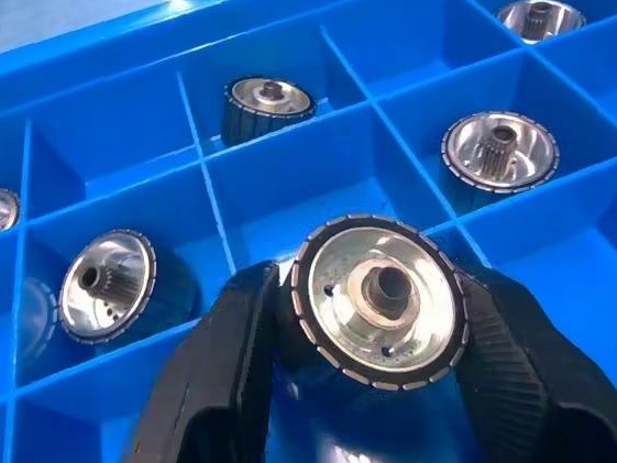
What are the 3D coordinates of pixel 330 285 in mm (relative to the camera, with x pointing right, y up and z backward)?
(4, -10, -84)

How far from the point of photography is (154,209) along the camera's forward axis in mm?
132

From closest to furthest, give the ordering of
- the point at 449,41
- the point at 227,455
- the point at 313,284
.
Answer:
1. the point at 227,455
2. the point at 313,284
3. the point at 449,41

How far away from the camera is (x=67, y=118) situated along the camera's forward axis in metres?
0.146

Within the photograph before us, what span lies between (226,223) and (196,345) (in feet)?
0.204

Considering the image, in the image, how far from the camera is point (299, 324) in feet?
0.257

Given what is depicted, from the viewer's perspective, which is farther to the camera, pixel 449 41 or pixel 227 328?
pixel 449 41

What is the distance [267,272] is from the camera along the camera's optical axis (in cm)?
9.2

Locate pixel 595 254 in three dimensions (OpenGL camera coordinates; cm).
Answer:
(8.9, -0.7, -13.3)

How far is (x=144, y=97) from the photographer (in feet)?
0.493

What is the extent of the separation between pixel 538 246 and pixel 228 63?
12.0 cm

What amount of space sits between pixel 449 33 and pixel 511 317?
0.138 meters

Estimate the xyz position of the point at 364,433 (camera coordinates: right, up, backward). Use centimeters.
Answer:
(1.3, -4.7, -10.1)

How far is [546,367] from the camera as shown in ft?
0.205

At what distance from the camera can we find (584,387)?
6.0cm

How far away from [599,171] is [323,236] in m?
0.080

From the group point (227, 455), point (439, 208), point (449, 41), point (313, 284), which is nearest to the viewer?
point (227, 455)

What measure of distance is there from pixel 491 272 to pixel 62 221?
114mm

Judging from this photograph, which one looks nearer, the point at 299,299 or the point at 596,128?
the point at 299,299

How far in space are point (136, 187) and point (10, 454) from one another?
0.069 metres

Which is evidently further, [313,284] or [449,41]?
[449,41]

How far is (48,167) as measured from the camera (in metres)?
0.143

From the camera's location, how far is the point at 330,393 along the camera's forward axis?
87 millimetres
